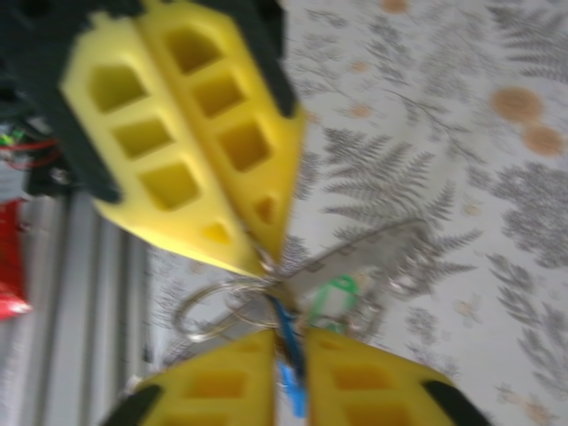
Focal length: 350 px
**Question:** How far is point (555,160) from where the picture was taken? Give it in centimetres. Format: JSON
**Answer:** {"answer_cm": 26.2}

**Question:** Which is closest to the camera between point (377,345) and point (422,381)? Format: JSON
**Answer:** {"answer": "point (422,381)"}

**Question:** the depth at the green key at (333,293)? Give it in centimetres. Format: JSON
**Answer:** {"answer_cm": 23.3}

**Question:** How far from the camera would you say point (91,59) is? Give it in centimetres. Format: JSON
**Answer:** {"answer_cm": 7.1}

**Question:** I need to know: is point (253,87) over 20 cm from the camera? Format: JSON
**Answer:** {"answer": false}

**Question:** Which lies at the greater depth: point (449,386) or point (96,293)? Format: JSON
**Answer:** {"answer": "point (96,293)"}

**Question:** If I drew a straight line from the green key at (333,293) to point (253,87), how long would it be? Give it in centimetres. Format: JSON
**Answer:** {"answer_cm": 18.0}

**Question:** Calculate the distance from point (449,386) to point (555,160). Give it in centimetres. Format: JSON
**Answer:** {"answer_cm": 27.6}

